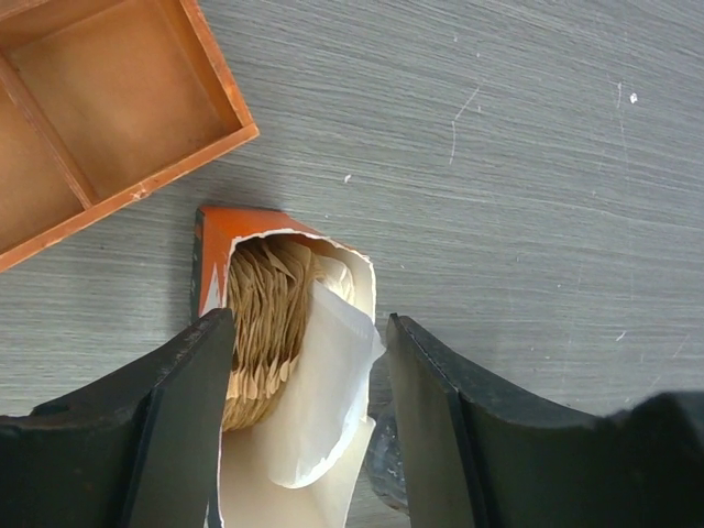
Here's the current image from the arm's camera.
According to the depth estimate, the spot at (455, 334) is 37.6cm from the camera.
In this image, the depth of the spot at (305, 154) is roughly 29.6cm.
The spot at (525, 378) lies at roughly 41.8cm from the camera.
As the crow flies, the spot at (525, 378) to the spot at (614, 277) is 12.3cm.
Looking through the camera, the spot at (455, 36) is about 32.4cm away.
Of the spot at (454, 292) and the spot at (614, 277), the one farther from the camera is the spot at (614, 277).
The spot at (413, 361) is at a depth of 10.7cm.
